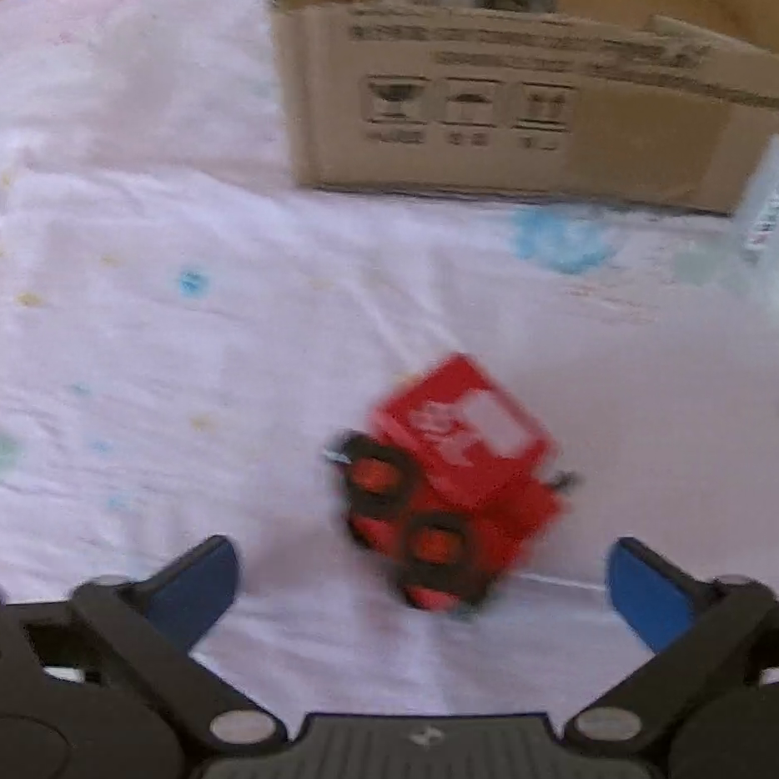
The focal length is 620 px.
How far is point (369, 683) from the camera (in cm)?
14.0
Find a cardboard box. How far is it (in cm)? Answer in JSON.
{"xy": [685, 49], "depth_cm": 15.9}
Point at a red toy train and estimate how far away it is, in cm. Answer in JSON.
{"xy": [444, 490], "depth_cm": 13.6}
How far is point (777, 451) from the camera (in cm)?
17.8
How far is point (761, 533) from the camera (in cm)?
16.4
